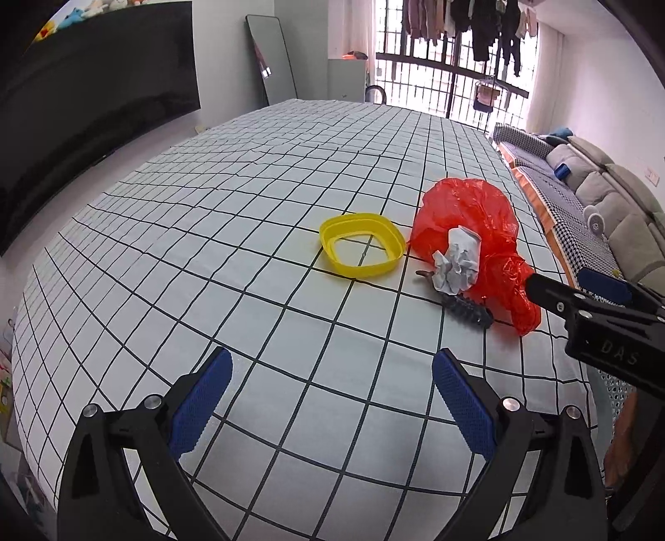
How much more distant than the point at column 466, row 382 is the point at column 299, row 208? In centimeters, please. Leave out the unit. 19.9
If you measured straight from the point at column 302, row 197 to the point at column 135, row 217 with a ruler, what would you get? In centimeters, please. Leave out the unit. 25.4
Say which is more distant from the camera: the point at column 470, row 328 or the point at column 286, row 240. point at column 286, row 240
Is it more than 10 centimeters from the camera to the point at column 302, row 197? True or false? true
